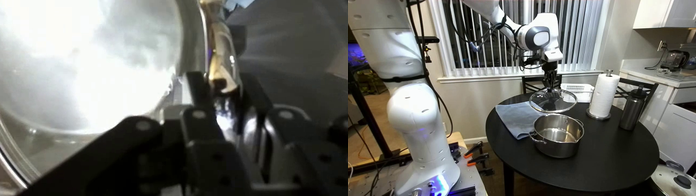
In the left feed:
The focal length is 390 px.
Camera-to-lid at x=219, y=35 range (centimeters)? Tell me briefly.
I'd say 16.8 cm.
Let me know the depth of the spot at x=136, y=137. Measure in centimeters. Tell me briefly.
Roughly 11.5 cm from the viewpoint.
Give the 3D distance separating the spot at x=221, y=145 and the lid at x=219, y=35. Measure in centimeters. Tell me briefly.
It's about 7.3 cm.
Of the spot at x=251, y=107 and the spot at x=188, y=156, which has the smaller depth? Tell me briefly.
Going with the spot at x=188, y=156.
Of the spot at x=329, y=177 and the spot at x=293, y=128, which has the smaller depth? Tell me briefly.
The spot at x=329, y=177, it seems.
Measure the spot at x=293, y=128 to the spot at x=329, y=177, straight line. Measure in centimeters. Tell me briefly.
That's roughly 3.2 cm.
